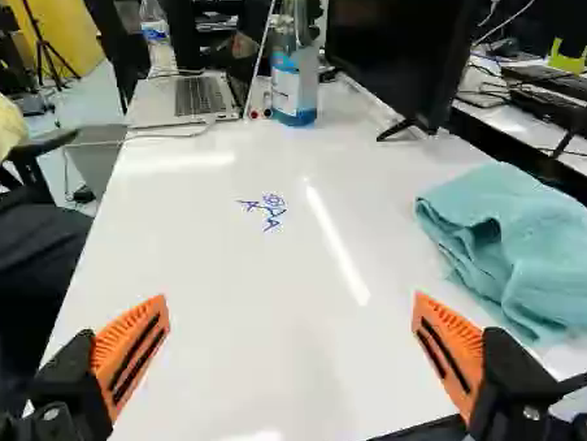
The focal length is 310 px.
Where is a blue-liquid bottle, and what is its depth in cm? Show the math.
Location: (294, 46)
Opposite edges: (273, 35), (312, 35)
Span in pixels = 312 − 273 = 39 px
True span ≈ 6.8 cm
Depth = focal length × true span ÷ span in pixels = 310 × 6.8 ÷ 39 = 54.1 cm
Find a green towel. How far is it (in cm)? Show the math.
Location: (522, 245)
Opposite edges: (492, 302), (586, 208)
Span in pixels = √((586 − 492)² + (302 − 208)²) = 133 px
True span ≈ 11.4 cm
Depth = focal length × true span ÷ span in pixels = 310 × 11.4 ÷ 133 = 26.6 cm
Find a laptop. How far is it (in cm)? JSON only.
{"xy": [175, 99], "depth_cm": 68.5}
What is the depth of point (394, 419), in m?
0.209
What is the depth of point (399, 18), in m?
0.511
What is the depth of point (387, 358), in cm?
24.2
